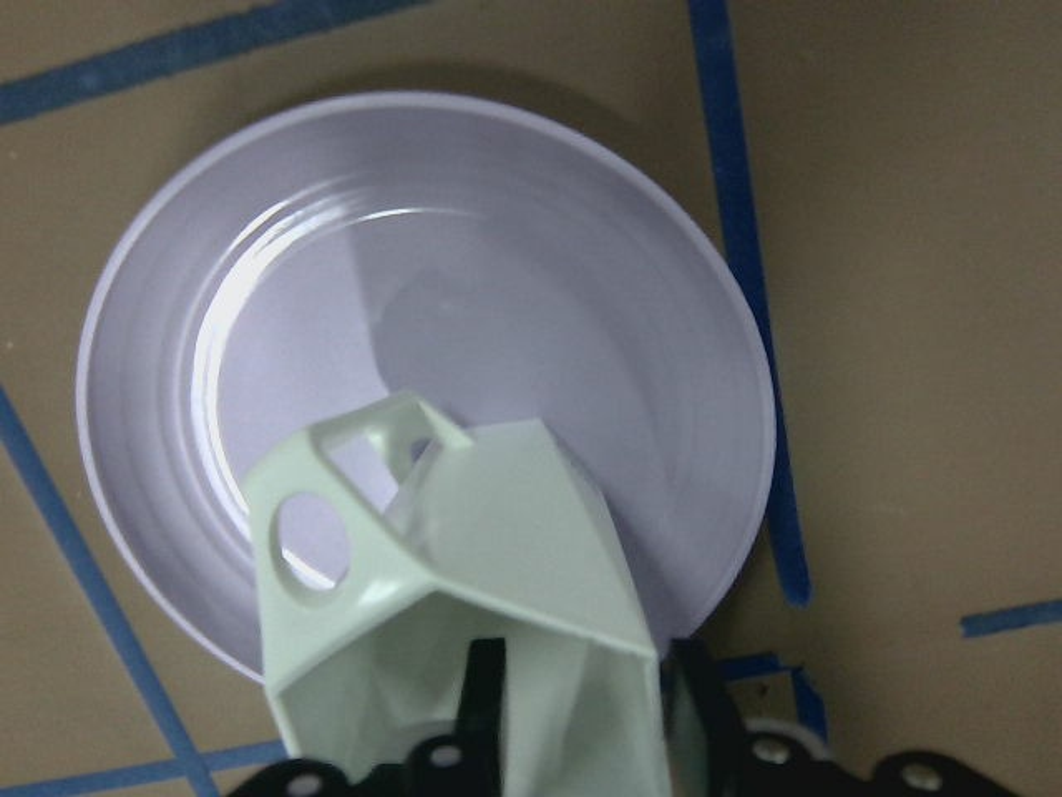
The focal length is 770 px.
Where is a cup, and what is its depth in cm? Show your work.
Pixel: (450, 563)
Opposite edges: (260, 625), (633, 584)
Size in the image = √((633 − 260)² + (625 − 584)²) = 375 px
Physical size ≈ 7.7 cm
Depth = focal length × physical size / size in the image = 770 × 7.7 / 375 = 15.8 cm
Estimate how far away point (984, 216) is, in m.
0.216
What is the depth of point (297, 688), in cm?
15.5
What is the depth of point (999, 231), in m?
0.217
